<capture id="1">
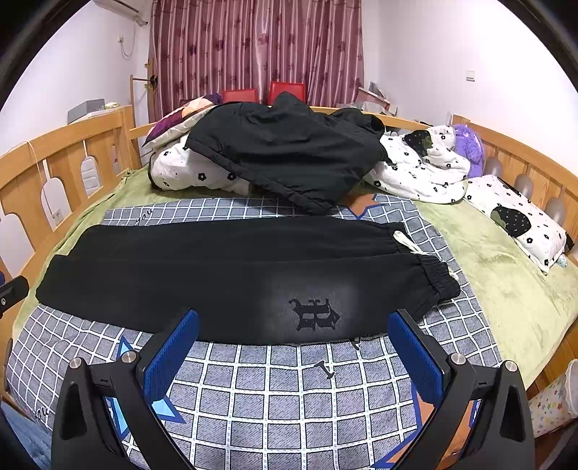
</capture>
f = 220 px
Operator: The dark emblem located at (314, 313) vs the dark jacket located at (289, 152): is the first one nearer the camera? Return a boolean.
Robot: True
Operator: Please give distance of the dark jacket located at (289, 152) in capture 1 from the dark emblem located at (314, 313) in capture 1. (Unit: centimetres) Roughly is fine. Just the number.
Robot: 40
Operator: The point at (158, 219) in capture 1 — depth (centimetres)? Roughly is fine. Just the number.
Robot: 55
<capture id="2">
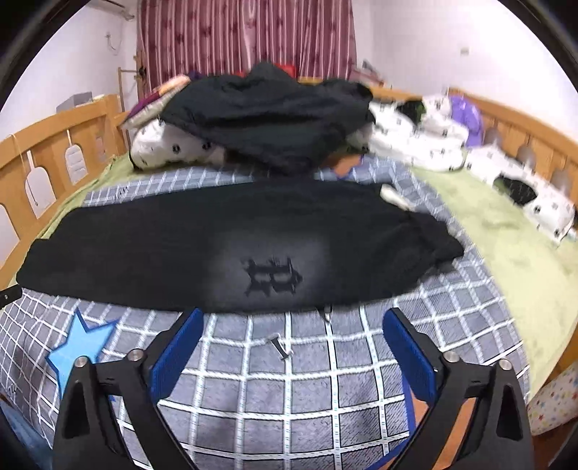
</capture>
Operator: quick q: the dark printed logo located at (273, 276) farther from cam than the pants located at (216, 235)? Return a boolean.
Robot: False
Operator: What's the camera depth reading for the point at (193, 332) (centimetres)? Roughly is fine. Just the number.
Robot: 9
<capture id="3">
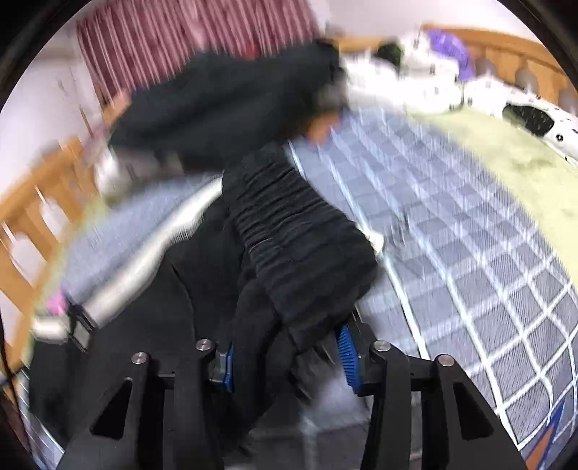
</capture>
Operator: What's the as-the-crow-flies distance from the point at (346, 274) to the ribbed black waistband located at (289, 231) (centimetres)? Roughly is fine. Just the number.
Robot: 3
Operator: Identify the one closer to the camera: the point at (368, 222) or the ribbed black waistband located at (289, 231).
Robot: ribbed black waistband located at (289, 231)
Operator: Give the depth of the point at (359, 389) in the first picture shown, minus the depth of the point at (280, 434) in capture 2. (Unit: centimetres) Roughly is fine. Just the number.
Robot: 10
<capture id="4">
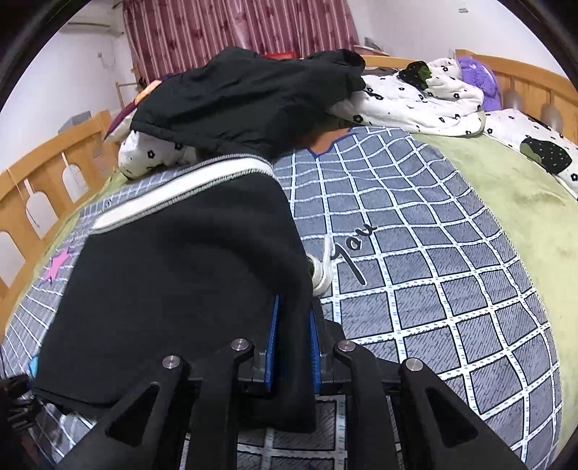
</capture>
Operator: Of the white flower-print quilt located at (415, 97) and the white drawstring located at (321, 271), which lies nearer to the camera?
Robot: white drawstring
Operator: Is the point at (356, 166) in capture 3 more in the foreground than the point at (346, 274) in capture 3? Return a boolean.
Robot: False
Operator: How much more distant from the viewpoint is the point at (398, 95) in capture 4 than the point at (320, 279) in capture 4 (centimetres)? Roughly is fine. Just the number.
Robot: 42
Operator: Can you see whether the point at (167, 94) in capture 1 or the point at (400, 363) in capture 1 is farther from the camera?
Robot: point at (167, 94) in capture 1
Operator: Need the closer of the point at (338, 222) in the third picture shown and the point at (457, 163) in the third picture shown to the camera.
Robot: point at (338, 222) in the third picture shown
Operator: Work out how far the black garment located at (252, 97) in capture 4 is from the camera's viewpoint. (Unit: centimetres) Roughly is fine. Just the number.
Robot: 36
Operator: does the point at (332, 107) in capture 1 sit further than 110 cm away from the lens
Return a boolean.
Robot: True
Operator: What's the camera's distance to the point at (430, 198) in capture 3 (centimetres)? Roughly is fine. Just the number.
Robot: 22
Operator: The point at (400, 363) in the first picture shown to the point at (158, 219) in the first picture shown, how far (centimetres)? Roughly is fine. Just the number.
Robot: 66
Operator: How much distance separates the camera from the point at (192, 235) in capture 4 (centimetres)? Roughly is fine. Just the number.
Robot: 16
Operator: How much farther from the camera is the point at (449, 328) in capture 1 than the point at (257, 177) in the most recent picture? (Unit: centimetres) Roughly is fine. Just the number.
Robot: 11
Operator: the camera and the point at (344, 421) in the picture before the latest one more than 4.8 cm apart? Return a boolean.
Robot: True
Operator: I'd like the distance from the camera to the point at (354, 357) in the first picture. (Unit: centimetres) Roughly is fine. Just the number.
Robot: 27
